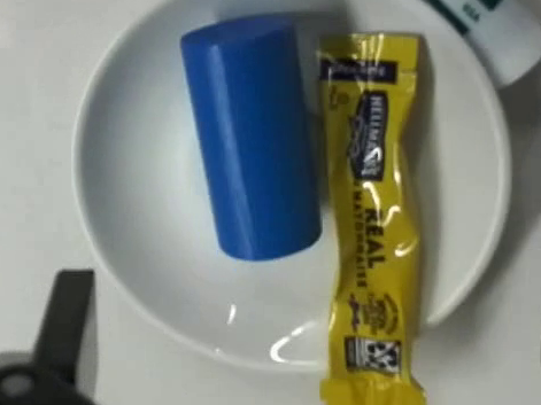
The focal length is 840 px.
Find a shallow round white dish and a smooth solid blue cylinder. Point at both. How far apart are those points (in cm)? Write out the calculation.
Shallow round white dish: at (237, 308), depth ≈ 26.5 cm
Smooth solid blue cylinder: at (241, 63), depth ≈ 21.0 cm
Offset in the image plane ≈ 6.9 cm
Depth offset = 26.5 − 21.0 = 5.5 cm
Total distance = √(offset in the image plane² + depth offset²) = √(6.9² + 5.5²) = 8.8 cm
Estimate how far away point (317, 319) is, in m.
0.259
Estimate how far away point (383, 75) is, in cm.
22.5
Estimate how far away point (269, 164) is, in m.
0.221
